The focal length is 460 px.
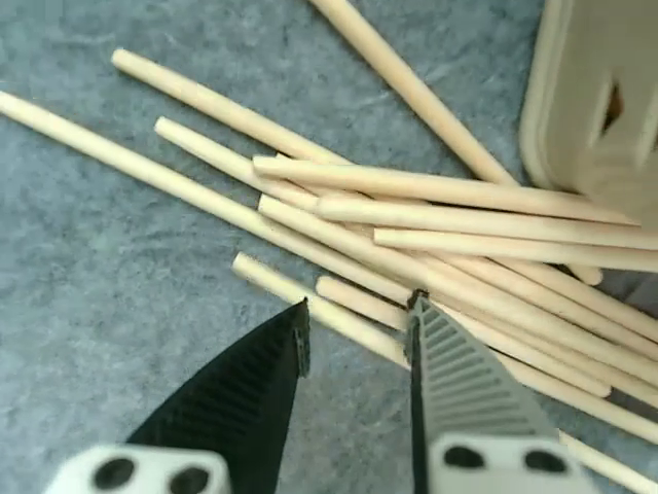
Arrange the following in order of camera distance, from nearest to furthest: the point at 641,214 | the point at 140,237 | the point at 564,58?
the point at 641,214 → the point at 564,58 → the point at 140,237

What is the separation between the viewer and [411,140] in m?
0.113

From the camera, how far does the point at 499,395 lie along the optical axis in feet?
0.288

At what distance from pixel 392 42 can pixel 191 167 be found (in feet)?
0.184

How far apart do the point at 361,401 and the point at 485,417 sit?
0.200ft

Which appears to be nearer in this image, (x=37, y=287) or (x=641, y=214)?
(x=641, y=214)

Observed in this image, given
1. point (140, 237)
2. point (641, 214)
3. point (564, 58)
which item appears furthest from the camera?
point (140, 237)

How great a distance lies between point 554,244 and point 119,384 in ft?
0.411

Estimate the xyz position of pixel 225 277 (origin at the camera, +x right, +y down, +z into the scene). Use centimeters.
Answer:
(-2.8, 0.8, 12.6)

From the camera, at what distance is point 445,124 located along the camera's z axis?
10.9 centimetres

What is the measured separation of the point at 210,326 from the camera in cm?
13.1

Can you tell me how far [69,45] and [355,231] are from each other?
7.9 cm

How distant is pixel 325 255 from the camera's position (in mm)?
119

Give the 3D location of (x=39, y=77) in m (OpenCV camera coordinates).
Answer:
(-0.068, -0.039, 0.109)

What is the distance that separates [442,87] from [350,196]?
3.3cm

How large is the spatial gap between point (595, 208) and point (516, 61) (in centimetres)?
3.9

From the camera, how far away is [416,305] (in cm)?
11.7

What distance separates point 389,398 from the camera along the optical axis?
0.138 metres

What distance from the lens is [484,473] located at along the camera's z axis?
0.071 m

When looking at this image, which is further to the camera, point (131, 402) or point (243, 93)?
point (131, 402)

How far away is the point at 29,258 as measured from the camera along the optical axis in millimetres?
124

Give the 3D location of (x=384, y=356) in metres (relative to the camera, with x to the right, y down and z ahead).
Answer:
(0.016, 0.032, 0.133)
